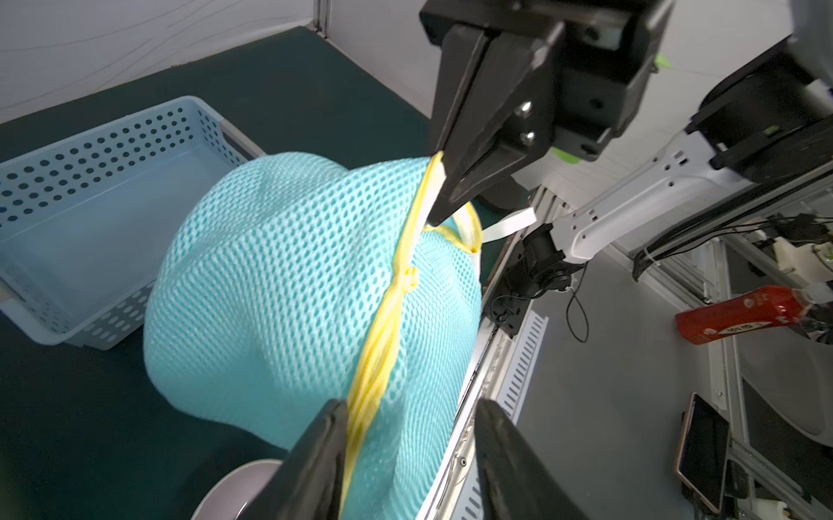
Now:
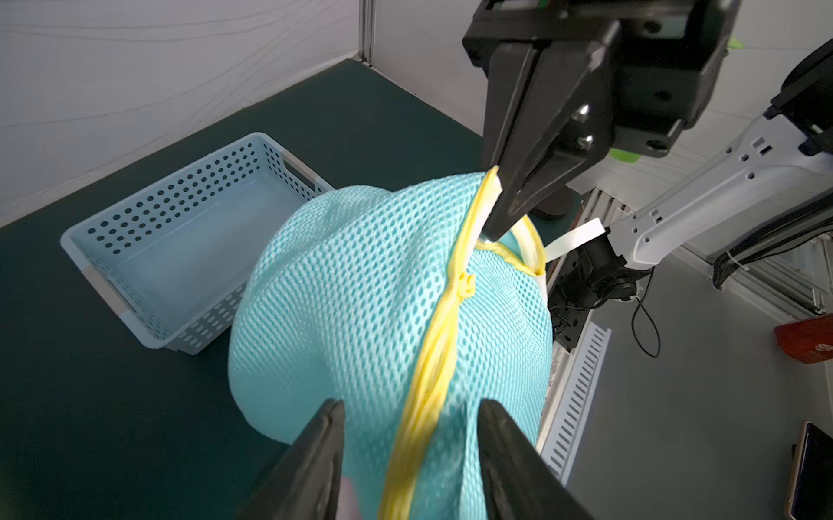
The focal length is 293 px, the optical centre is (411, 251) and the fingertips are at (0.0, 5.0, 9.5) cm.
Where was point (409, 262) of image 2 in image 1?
[354, 255]
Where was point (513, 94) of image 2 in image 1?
[461, 80]
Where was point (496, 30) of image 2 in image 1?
[452, 10]
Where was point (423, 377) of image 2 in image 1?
[367, 367]
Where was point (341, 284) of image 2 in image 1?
[279, 274]
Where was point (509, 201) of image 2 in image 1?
[451, 188]
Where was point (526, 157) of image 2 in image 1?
[468, 145]
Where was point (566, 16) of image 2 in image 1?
[518, 8]
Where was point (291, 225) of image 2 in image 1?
[215, 197]
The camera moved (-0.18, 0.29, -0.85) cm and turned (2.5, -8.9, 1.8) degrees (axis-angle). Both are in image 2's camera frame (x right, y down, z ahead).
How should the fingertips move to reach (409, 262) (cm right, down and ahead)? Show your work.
In image 1: (354, 255)
Lens distortion: small
With the camera's turn undone = (354, 255) rotated by (-2.5, 8.9, -1.8) degrees = (401, 269)
Parallax in x = 401 − 409 = -8 px, too small to triangulate
Estimated depth ≈ 10.9 cm
Right of the camera = (x − centre x) × depth / focal length = (409 − 411) × 10.9 / 293 = -0.1 cm
Down from the camera = (y − centre y) × depth / focal length = (262 − 251) × 10.9 / 293 = 0.4 cm
From the fingertips = (right, down, depth) − fingertips = (-0.1, 0.4, 10.9) − (0.0, 5.0, 9.5) = (-0.1, -4.6, 1.4) cm
Between the fingers? no
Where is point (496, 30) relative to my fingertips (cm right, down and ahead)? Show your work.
In image 1: (452, 10)
Lens distortion: small
With the camera's turn undone = (452, 10) rotated by (-2.5, 8.9, -1.8) degrees = (490, 22)
Parallax in y = 22 − 30 = -8 px, too small to triangulate
Estimated depth ≈ 14.0 cm
Right of the camera ≈ 4.1 cm
Down from the camera ≈ -9.9 cm
From the fingertips = (right, down, depth) − fingertips = (4.1, -9.9, 14.0) − (0.0, 5.0, 9.5) = (4.1, -14.9, 4.5) cm
Between the fingers? no
